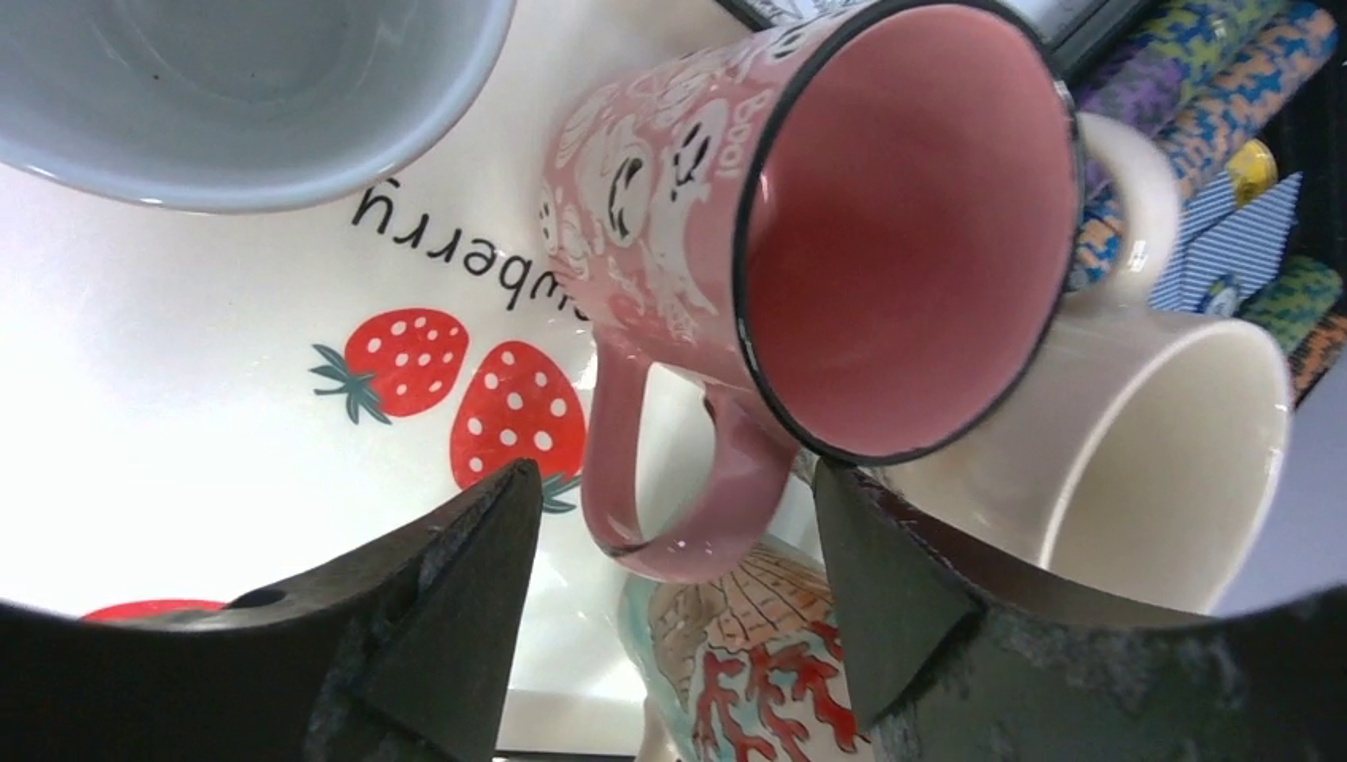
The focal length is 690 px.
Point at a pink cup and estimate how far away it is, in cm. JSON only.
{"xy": [714, 197], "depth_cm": 11.3}
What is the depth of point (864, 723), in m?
0.11
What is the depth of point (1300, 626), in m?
0.04
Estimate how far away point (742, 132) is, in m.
0.11
